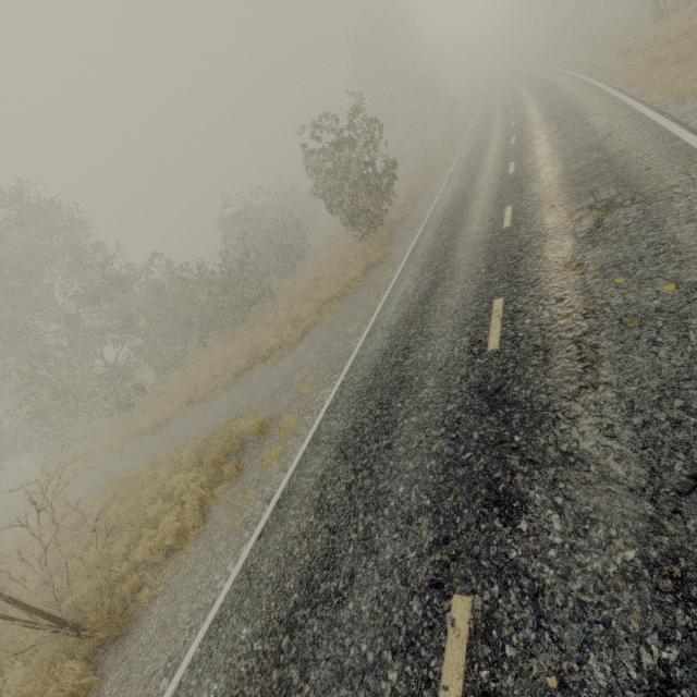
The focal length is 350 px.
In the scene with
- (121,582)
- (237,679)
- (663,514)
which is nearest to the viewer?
(663,514)

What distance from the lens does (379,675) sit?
3.02 metres

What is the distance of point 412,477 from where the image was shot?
14.7ft

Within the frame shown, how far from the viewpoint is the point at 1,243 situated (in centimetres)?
1598

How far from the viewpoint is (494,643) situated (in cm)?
273

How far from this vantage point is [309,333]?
13.0 metres

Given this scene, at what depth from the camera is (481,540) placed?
3.38 metres

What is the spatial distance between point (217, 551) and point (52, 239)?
18878 millimetres

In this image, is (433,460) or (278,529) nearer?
(433,460)

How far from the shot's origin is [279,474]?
682cm

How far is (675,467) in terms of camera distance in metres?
2.95

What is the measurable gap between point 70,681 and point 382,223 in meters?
18.7

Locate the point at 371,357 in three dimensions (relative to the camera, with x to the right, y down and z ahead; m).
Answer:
(0.53, 0.21, 7.90)

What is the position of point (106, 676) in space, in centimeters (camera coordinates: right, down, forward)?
(-373, 505, 536)

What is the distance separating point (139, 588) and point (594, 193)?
1233 centimetres

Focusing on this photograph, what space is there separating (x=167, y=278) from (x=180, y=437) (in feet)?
33.1

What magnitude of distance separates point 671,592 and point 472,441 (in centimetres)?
214

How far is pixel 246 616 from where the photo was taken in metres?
4.41

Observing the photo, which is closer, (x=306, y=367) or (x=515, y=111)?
(x=306, y=367)

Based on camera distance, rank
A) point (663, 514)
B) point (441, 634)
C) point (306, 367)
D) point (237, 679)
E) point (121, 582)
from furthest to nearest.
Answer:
point (306, 367)
point (121, 582)
point (237, 679)
point (441, 634)
point (663, 514)

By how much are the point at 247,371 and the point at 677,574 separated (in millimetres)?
13603

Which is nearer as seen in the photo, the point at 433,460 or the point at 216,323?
the point at 433,460
